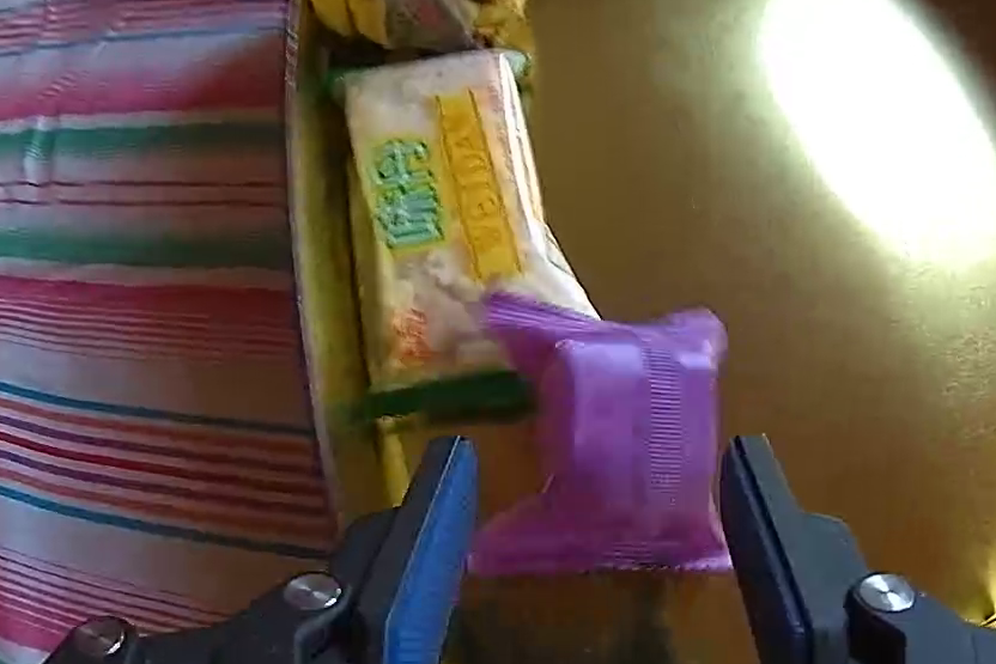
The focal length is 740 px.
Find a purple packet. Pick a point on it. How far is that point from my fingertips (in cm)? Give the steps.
Where the fingertips would meet: at (595, 447), depth ~ 13.1 cm
Purple packet: at (629, 395), depth ~ 13.7 cm
Ahead = object depth - fingertip depth = 13.7 - 13.1 = 0.6 cm
Right of the fingertips ~ 0.6 cm
Down from the fingertips ~ -0.9 cm
Total distance = sqrt(ahead**2 + right**2 + down**2) = sqrt(0.6**2 + 0.6**2 + (-0.9)**2) = 1.2 cm
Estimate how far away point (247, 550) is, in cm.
15.3
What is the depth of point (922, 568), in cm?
16.3
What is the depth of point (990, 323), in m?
0.20
